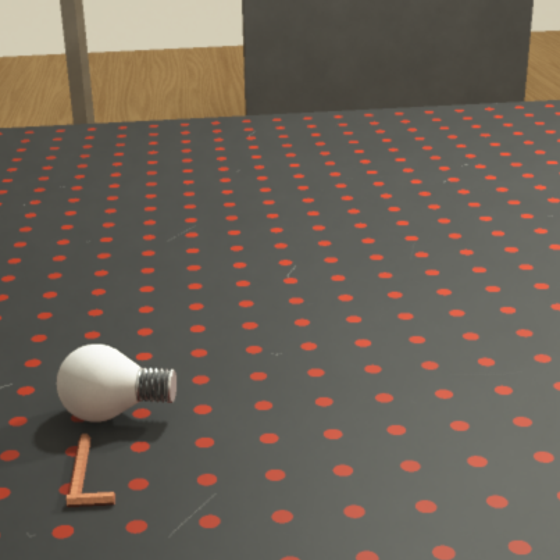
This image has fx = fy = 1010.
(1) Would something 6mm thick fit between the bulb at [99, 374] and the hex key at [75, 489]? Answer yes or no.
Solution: Yes.
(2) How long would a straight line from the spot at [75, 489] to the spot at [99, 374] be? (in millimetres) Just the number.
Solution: 63
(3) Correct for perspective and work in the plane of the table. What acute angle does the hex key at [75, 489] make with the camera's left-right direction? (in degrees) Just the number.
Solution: 86
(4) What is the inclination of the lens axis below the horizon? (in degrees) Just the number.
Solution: 24
